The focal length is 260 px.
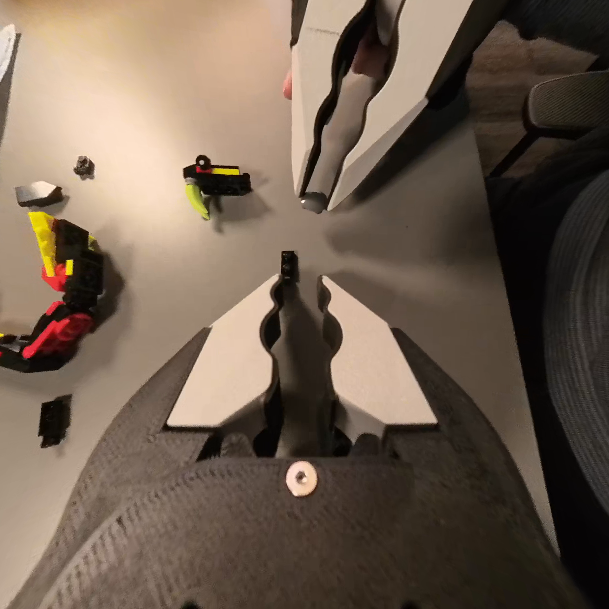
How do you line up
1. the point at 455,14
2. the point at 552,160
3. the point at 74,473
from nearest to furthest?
the point at 455,14, the point at 74,473, the point at 552,160

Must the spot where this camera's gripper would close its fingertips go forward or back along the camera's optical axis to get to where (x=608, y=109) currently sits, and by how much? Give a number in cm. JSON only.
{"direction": "forward", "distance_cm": 12.8}

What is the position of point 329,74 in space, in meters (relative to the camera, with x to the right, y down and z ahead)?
(0.011, -0.107, 0.118)

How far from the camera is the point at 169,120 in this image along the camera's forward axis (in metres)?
0.188

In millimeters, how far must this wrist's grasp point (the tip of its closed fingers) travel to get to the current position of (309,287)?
6

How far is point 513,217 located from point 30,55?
0.437 metres

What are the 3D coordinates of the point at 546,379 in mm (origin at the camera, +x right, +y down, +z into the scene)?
(175, 54, 184)

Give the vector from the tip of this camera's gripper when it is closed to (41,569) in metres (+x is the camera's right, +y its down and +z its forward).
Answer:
(-0.044, 0.060, -0.109)

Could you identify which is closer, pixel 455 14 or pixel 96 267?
pixel 455 14

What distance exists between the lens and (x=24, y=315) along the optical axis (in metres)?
0.149

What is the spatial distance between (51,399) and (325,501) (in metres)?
0.166

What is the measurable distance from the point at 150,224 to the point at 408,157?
0.181 metres

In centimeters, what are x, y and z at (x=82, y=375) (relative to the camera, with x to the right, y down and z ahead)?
(-12.2, 3.9, 14.0)

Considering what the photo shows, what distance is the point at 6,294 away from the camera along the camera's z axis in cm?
15.2

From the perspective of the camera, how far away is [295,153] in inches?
5.40

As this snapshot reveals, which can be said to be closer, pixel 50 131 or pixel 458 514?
pixel 458 514

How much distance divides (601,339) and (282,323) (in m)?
0.199

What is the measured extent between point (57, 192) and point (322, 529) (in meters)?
0.233

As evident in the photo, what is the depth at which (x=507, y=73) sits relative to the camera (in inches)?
43.05

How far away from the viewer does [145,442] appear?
0.059m

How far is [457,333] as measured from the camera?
0.147 metres

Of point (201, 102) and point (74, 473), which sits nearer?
point (74, 473)

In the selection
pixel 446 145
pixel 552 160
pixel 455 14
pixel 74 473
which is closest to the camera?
pixel 455 14

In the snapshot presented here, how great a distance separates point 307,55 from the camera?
117 millimetres

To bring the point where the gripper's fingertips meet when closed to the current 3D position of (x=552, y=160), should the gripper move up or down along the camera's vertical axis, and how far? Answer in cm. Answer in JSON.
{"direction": "up", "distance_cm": 13.2}

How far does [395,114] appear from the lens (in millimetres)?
118

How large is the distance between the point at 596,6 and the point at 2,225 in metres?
0.414
